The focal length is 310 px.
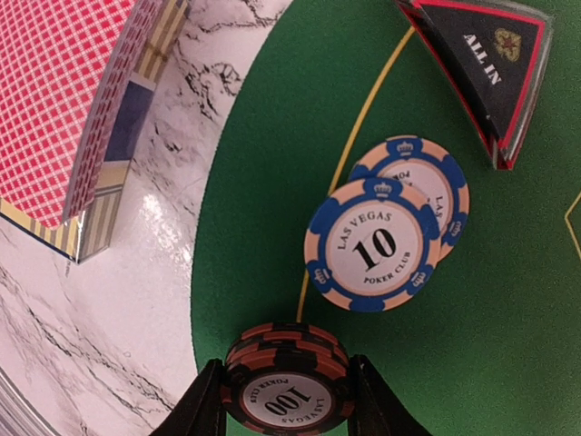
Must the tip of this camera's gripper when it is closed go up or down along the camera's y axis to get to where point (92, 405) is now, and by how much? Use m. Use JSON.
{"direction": "down", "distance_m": 0.045}

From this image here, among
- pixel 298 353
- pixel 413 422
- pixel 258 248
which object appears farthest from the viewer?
pixel 258 248

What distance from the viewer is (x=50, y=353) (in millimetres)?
114

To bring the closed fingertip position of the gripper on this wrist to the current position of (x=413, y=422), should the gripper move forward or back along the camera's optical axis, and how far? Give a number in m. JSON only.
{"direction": "back", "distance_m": 0.037}

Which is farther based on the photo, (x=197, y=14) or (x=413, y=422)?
(x=197, y=14)

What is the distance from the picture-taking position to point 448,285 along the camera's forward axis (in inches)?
3.89

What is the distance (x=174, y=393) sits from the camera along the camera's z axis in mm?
114

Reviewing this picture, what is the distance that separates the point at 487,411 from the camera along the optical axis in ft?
0.37

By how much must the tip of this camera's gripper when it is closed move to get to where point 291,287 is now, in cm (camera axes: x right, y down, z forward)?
(0.2, -2.8, 0.7)

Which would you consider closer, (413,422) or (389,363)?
(413,422)

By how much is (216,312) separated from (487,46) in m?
0.13

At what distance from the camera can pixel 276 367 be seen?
77 millimetres

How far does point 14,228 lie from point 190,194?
9.0cm

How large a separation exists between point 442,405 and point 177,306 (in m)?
0.12

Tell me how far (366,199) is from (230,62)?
0.06 metres

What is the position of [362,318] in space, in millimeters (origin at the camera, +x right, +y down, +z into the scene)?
(27, 35, 102)

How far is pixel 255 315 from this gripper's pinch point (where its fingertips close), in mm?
23

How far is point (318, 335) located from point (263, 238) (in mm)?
34

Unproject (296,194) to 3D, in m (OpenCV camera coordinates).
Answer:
(0.004, -0.006, 0.095)

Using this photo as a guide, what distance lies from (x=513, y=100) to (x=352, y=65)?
58mm

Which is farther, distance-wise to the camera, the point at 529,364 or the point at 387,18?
the point at 529,364

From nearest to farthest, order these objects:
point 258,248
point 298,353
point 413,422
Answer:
point 413,422
point 298,353
point 258,248

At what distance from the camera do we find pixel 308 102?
8.9 cm

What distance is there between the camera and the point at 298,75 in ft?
0.29

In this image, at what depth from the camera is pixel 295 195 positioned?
3.72 inches

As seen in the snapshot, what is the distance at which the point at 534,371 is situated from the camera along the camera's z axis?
108mm

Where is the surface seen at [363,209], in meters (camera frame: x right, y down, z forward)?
(0.021, -0.002, 0.081)
